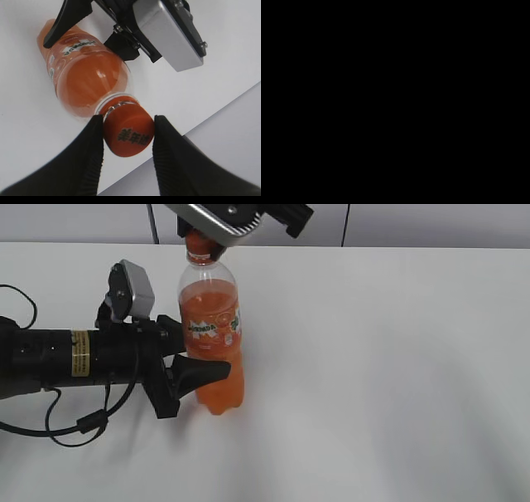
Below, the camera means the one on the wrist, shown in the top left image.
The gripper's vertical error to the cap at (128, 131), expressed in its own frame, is 1.0 centimetres up.
